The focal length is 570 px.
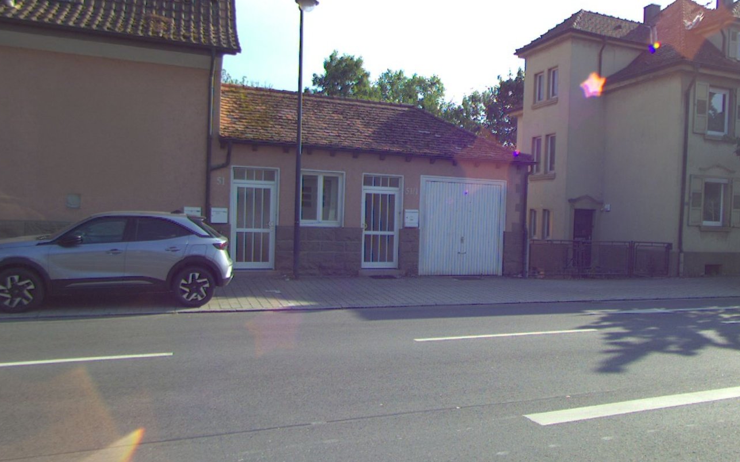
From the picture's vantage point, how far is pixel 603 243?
20353mm

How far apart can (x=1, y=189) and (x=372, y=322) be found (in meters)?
8.37

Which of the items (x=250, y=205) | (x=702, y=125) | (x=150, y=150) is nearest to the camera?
(x=150, y=150)

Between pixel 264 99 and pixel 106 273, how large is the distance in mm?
7272

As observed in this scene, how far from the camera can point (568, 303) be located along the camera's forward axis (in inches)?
446

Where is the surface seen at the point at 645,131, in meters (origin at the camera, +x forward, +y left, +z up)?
(18.52, -9.34, 3.23)

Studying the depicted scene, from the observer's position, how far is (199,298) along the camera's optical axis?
996 centimetres

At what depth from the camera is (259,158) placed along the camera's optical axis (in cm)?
1350

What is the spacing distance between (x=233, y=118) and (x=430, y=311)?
703cm

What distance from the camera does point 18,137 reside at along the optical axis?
39.4 feet

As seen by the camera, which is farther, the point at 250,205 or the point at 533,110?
the point at 533,110

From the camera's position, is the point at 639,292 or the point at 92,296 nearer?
the point at 92,296

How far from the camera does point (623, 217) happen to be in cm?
1947

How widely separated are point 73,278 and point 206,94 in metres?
5.29

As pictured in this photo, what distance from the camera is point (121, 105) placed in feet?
41.3

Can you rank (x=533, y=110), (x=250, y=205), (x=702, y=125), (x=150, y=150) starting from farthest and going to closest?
(x=533, y=110)
(x=702, y=125)
(x=250, y=205)
(x=150, y=150)

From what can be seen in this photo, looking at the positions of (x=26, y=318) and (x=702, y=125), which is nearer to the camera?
(x=26, y=318)

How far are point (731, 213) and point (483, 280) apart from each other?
10.3 metres

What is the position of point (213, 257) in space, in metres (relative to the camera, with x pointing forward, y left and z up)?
(10.00, 2.70, -0.44)

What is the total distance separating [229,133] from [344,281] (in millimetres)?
4176

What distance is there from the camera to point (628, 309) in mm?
10757

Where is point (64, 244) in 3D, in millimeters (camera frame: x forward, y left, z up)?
(9355, 4825, -205)

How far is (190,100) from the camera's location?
42.6ft
